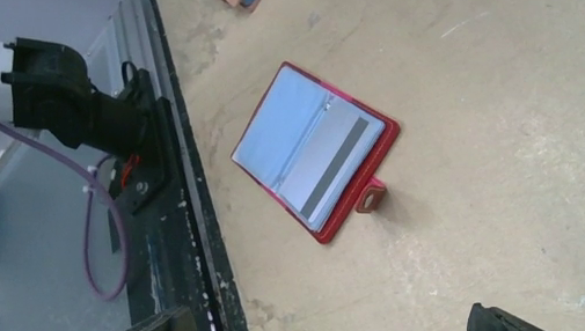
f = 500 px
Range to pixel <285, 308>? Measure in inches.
Pixel <285, 308> sits about 15.0 inches away.
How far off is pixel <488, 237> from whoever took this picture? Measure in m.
Roughly 0.285 meters from the viewpoint.
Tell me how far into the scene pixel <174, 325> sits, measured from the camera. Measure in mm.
Estimated at 124 millimeters.
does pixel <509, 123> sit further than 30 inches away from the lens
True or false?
False
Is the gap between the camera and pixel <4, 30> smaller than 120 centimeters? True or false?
True
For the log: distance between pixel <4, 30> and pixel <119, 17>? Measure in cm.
17.3 centimeters or so.
